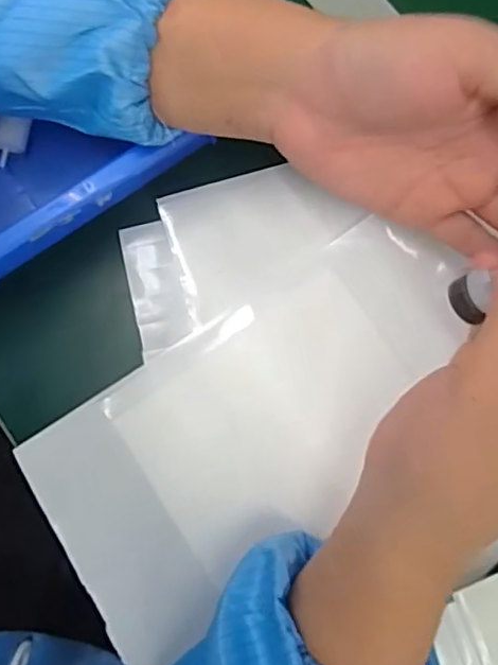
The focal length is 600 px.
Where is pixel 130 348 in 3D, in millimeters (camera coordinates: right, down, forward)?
(-66, 7, 344)

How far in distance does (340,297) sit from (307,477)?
0.313 ft

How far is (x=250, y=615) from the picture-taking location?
28.4 centimetres

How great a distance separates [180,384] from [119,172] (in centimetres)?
12.0

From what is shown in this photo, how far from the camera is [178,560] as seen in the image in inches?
13.03

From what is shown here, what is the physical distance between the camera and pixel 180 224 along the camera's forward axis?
343 millimetres

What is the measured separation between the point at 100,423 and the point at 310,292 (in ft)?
0.445

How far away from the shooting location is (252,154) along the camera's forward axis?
34.2 centimetres

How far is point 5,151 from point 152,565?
24.0 cm

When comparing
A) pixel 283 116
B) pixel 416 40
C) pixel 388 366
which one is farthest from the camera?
pixel 388 366

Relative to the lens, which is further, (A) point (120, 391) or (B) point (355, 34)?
(A) point (120, 391)

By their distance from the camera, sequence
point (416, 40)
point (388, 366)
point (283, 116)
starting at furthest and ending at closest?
point (388, 366) > point (283, 116) > point (416, 40)

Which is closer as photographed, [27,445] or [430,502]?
[430,502]

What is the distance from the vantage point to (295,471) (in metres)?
0.324

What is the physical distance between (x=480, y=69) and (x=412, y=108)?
27mm

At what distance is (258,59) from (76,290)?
178 mm

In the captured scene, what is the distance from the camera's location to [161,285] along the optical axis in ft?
1.132

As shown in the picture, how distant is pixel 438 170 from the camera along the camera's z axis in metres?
0.254

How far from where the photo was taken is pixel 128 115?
0.252 meters

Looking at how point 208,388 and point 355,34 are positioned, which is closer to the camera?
point 355,34

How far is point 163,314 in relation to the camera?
34.5 centimetres

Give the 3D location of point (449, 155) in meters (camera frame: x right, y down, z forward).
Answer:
(0.086, -0.076, 0.249)

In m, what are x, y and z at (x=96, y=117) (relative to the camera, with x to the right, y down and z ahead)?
(-0.072, -0.102, 0.272)
